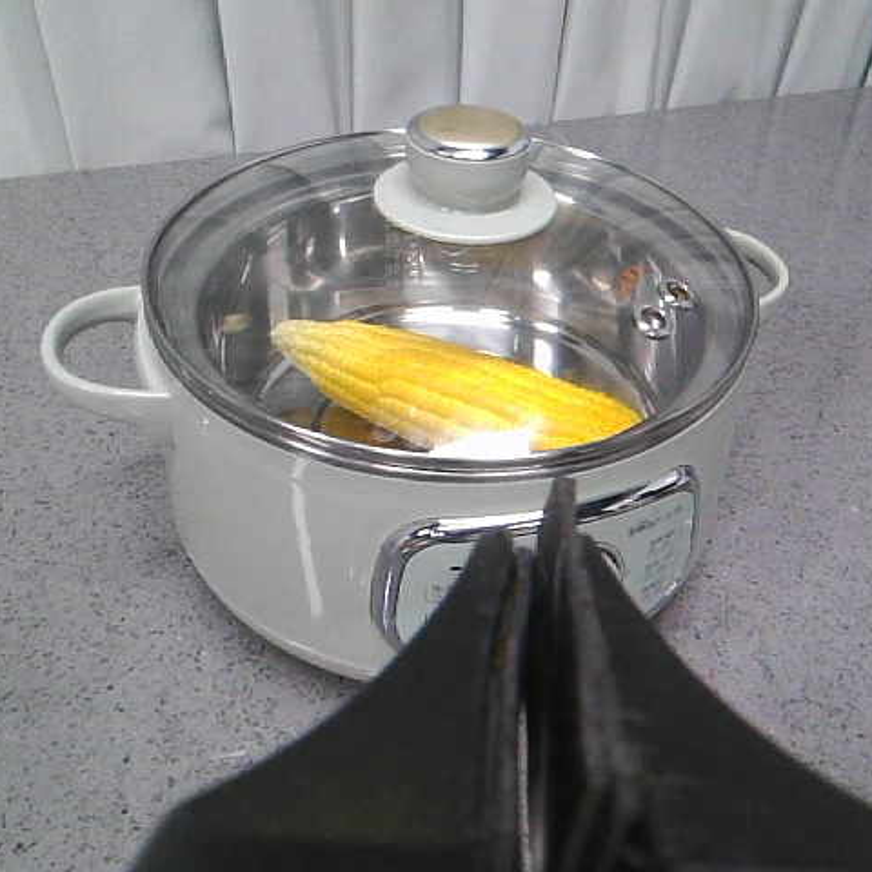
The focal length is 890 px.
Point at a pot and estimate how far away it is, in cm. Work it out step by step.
Pixel: (464, 231)
Edges: (149, 255), (705, 533)
Apparent span = sqrt((705 - 149)^2 + (533 - 255)^2) = 622 px
Actual span ≈ 23.7 cm
Distance from the camera = focal length * actual span / apparent span = 890 * 23.7 / 622 = 33.9 cm
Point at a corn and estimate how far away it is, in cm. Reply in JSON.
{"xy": [427, 389], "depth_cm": 37.7}
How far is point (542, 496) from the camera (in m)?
0.283
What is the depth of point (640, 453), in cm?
29.4
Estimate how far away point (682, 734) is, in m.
0.071
